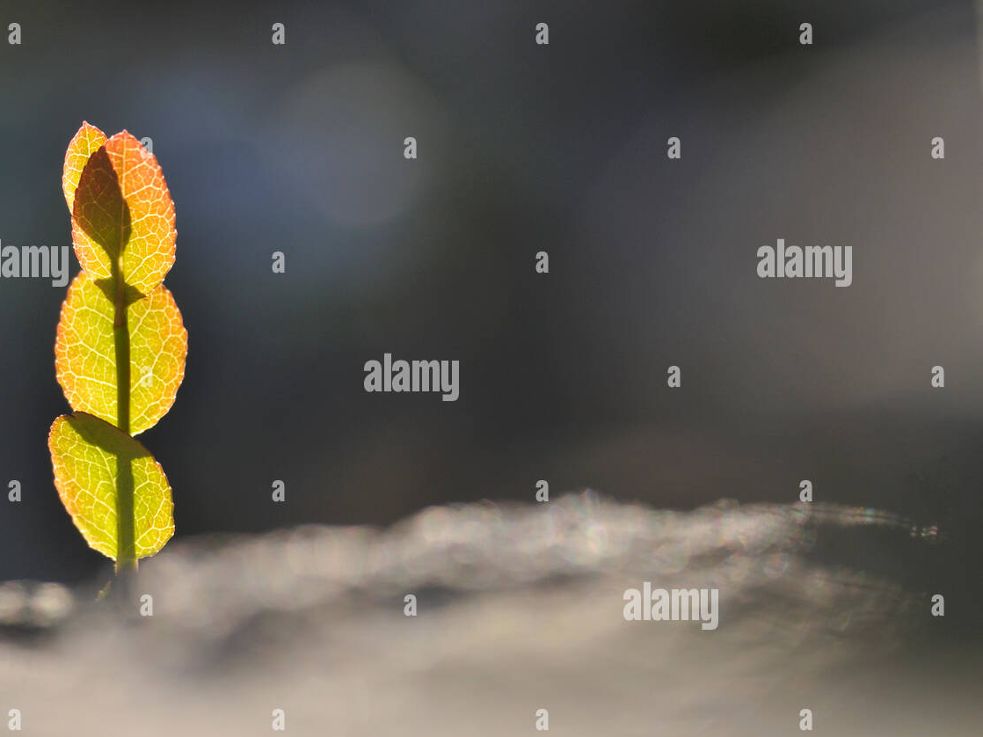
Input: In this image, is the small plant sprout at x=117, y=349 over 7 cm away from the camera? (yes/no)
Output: Yes.
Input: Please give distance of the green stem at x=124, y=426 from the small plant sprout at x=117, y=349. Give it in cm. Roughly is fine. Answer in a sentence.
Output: It's about 1 cm.
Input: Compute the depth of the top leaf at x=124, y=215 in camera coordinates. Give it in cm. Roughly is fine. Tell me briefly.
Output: Depth: 11 cm.
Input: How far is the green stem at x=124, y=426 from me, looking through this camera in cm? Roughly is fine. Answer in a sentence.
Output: I'd say 11 cm.
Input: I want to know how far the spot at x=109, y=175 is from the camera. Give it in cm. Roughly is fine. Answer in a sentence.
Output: I'd estimate 11 cm.
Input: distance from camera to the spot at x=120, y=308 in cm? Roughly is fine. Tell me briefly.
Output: Roughly 11 cm.
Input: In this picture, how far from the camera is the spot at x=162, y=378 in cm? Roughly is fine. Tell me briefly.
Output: Maybe 11 cm.
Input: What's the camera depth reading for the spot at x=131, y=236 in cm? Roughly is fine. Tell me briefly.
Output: About 11 cm from the camera.
